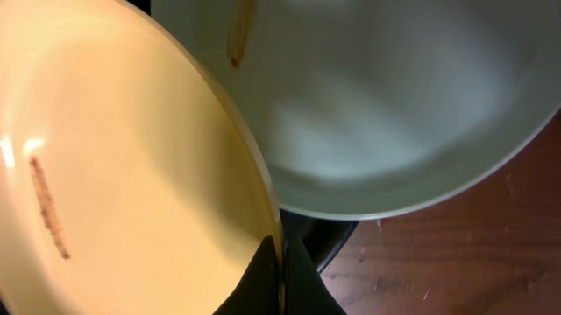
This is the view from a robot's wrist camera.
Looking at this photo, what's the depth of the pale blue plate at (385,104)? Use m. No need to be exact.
0.15
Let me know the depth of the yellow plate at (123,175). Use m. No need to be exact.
0.13
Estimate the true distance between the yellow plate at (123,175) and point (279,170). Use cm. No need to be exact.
8
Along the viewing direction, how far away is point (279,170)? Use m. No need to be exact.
0.16
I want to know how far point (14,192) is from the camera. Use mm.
150
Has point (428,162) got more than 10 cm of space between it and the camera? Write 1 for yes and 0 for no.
1
